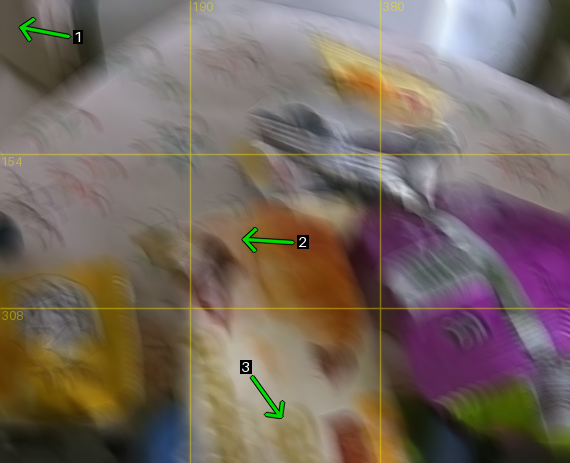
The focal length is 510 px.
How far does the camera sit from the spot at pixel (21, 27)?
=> 70.4 cm.
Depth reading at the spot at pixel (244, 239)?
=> 16.0 cm.
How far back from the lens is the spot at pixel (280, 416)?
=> 12.8 cm.
